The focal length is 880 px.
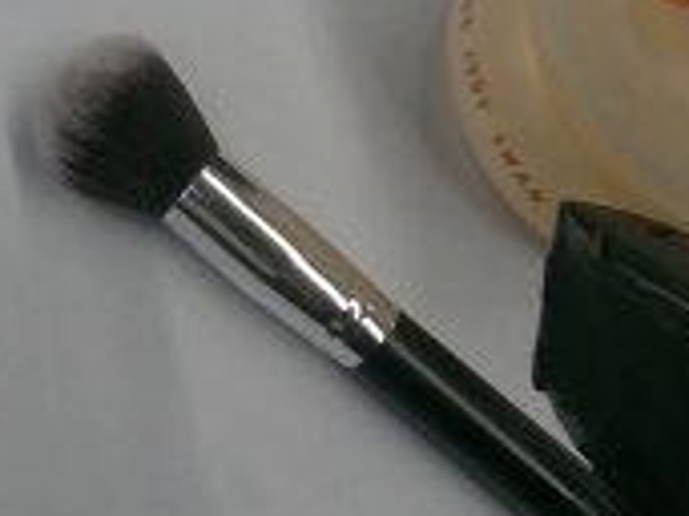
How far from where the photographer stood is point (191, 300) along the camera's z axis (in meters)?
0.19

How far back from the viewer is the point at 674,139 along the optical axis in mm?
172

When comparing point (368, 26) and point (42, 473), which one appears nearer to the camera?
point (42, 473)

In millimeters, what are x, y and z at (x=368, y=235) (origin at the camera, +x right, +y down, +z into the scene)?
(5, -5, 208)

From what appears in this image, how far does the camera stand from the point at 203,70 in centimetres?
20.3

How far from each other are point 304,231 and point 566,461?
7.2 centimetres

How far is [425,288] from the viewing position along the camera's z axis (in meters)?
0.21

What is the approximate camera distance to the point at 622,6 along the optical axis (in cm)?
16.5

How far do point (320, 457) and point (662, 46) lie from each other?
0.336 feet

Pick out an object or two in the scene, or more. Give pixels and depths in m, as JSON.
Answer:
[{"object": "brush handle", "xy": [485, 441], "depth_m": 0.191}]

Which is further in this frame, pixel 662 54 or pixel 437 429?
pixel 437 429

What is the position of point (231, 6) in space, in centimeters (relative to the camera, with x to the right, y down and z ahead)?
(-2.7, -6.1, 21.0)

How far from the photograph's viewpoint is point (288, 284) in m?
0.18

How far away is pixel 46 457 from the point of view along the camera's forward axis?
0.17 m

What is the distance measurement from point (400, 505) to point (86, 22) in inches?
5.06

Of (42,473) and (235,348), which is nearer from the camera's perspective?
(42,473)

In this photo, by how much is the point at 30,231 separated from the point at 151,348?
0.118 ft

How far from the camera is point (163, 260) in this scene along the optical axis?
0.19m
